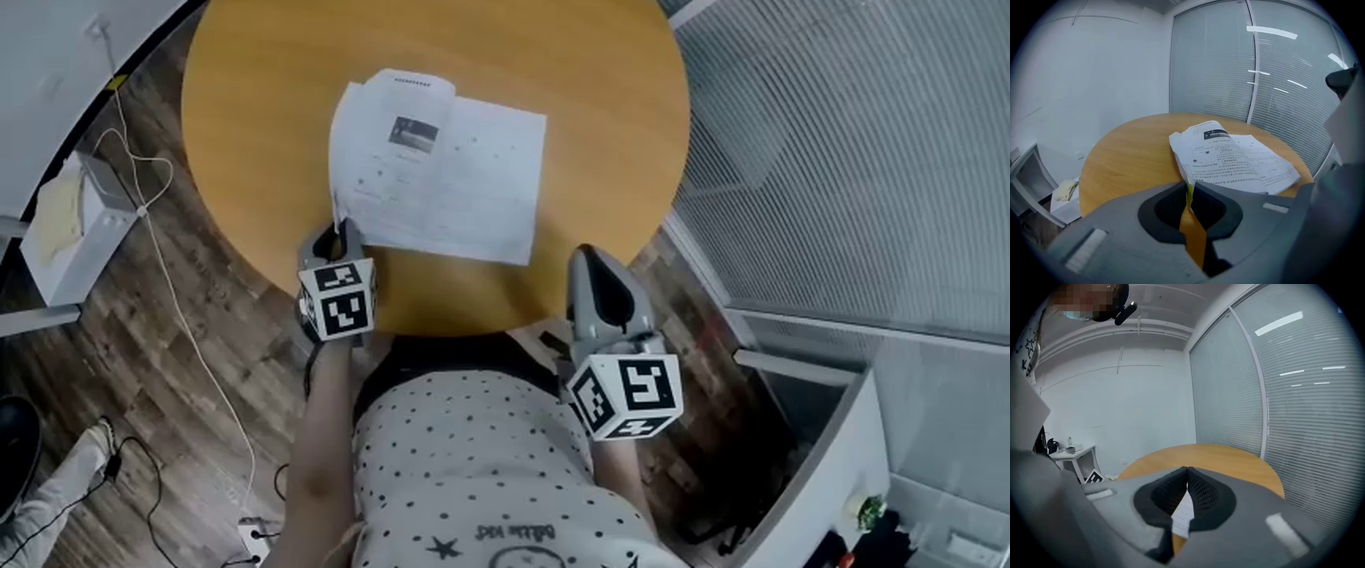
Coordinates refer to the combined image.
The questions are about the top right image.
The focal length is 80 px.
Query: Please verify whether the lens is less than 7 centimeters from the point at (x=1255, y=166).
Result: no
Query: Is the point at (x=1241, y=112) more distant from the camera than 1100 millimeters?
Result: no
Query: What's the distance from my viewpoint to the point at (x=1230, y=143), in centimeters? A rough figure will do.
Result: around 19 centimeters
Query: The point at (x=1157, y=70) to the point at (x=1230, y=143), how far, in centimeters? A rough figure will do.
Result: around 146 centimeters
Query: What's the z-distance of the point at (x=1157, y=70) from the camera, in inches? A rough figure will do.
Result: around 39 inches
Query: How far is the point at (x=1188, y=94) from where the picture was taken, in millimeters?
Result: around 1003 millimeters
